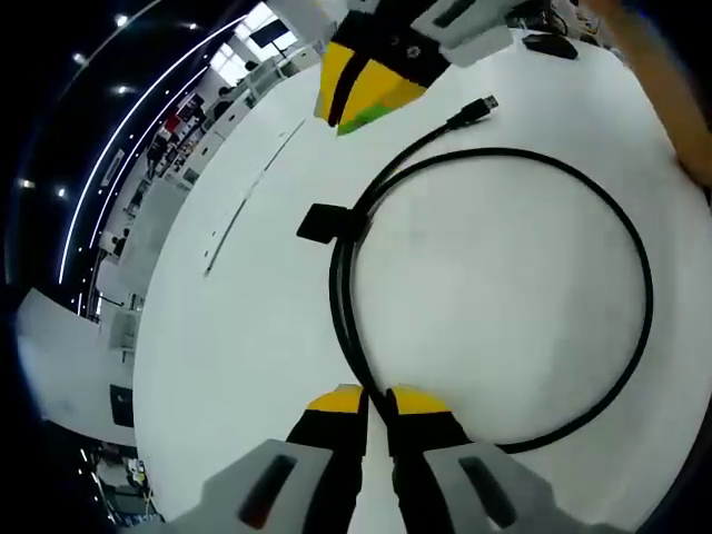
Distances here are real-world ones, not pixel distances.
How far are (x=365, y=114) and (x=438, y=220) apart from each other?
8.8 cm

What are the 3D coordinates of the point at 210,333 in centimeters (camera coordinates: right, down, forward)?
(-20.2, 7.3, 23.5)

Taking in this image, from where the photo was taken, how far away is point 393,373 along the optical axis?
0.432 ft

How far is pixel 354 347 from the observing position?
14.2cm

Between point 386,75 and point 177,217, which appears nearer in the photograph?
point 386,75

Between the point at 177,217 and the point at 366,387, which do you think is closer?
the point at 366,387

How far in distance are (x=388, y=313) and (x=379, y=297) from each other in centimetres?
1.2

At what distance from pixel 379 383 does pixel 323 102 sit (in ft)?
0.541

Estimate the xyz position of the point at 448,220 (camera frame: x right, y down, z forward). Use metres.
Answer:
(0.051, -0.036, 0.150)

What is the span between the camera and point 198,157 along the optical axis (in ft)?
4.723

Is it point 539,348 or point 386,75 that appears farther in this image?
point 539,348

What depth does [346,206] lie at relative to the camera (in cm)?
19.6

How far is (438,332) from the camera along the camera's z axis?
0.129 meters

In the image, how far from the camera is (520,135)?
145 mm

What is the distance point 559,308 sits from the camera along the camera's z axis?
0.331 feet

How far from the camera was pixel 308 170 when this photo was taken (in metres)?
0.249

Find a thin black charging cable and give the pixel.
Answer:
(644, 335)

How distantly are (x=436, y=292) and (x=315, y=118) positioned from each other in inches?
13.49
